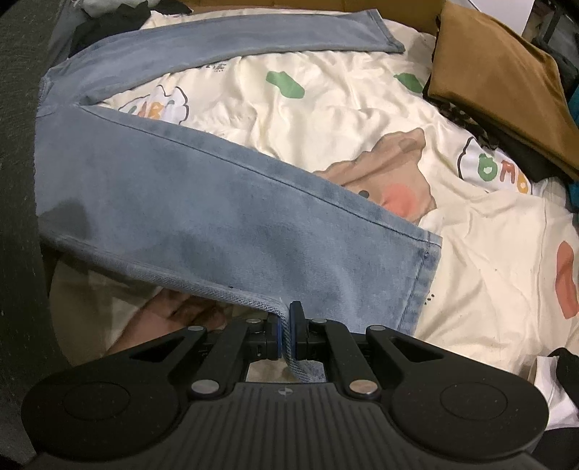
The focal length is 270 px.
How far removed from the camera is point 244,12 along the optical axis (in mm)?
480

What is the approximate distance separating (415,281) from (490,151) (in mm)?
232

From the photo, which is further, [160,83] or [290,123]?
[160,83]

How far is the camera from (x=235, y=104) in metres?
0.325

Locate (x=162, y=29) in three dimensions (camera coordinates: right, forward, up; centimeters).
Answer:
(-29.9, 46.8, 51.8)

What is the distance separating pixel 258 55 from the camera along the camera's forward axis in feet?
1.265

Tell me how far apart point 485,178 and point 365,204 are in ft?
0.594

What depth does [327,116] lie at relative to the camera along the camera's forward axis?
310 mm

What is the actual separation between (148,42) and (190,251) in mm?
564

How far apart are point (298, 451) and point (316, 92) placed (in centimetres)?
38.3

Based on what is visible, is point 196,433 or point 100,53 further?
point 100,53

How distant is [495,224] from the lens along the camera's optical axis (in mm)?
245

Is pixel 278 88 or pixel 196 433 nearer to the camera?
pixel 196 433

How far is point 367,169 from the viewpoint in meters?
0.271

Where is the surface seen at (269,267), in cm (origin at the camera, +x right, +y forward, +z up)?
(-1.2, 23.6, -2.7)

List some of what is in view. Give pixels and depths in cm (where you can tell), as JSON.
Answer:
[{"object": "cream bedsheet", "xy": [325, 120], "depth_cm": 30.7}, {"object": "folded brown cloth", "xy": [489, 72]}]

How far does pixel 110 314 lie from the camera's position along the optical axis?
232 mm

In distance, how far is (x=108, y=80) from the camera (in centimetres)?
39.8
